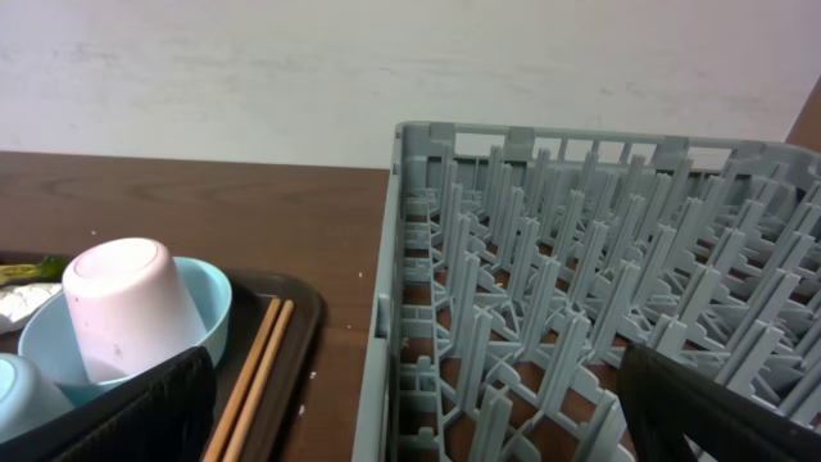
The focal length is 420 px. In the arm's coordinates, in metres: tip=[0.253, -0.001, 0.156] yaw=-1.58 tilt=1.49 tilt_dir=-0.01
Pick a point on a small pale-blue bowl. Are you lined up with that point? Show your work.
Small pale-blue bowl: at (46, 347)
Spot straight below the gripper: below the picture
Gap right in the picture ≈ -0.219 m
Gap up in the picture ≈ 0.118 m
Picture right, in the arm's axes = (cos(yaw), sin(yaw)) = (cos(-1.58), sin(-1.58)) = (-0.009, -1.000)
Picture up, in the arm's axes = (-sin(yaw), cos(yaw)) = (1.000, -0.009)
Move = gap right × picture right + gap up × picture up = -0.219 × (-0.009, -1.000) + 0.118 × (1.000, -0.009) = (0.120, 0.218) m
New position = tip + move = (0.253, -0.001) + (0.120, 0.218) = (0.373, 0.217) m
Distance to move = √(0.120² + 0.218²) = 0.249 m
Lined up (within 0.02 m)? 0.249 ≥ 0.02, so no
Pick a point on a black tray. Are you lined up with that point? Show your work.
Black tray: at (258, 286)
Spot straight below the gripper: below the picture
Gap right in the picture ≈ -0.128 m
Gap up in the picture ≈ 0.229 m
Picture right, in the arm's axes = (cos(yaw), sin(yaw)) = (cos(-1.58), sin(-1.58)) = (-0.009, -1.000)
Picture up, in the arm's axes = (-sin(yaw), cos(yaw)) = (1.000, -0.009)
Move = gap right × picture right + gap up × picture up = -0.128 × (-0.009, -1.000) + 0.229 × (1.000, -0.009) = (0.230, 0.126) m
New position = tip + move = (0.253, -0.001) + (0.230, 0.126) = (0.483, 0.125) m
Distance to move = √(0.230² + 0.126²) = 0.262 m
Lined up (within 0.02 m)? 0.262 ≥ 0.02, so no
